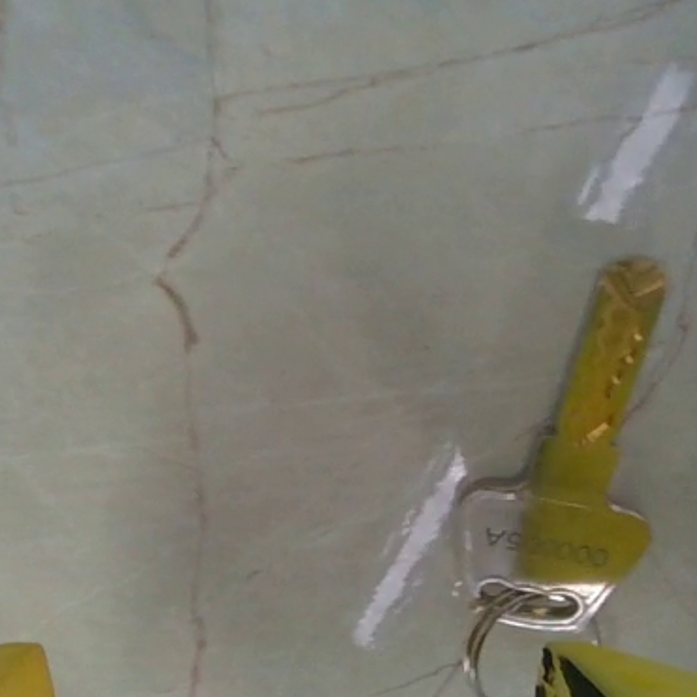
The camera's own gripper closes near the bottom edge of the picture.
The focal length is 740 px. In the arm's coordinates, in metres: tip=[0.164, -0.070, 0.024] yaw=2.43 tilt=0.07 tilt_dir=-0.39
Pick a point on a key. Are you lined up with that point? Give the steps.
Key: pixel (545, 532)
Where the gripper would land: (299, 589)
Gap right in the image ≈ 0.033 m
Gap up in the image ≈ 0.014 m
Image right, in the arm's axes = (cos(yaw), sin(yaw)) = (cos(2.43), sin(2.43)) = (-0.757, 0.653)
Image up, in the arm's axes = (-sin(yaw), cos(yaw)) = (-0.653, -0.757)
Move = gap right × image right + gap up × image up = 0.033 × (-0.757, 0.653) + 0.014 × (-0.653, -0.757) = (-0.034, 0.011) m
Goal = tip + move = (0.164, -0.070) + (-0.034, 0.011) = (0.130, -0.059) m
Length of the move = √((-0.034)² + 0.011²) = 0.036 m
Lined up (within 0.02 m)? 0.036 ≥ 0.02, so no
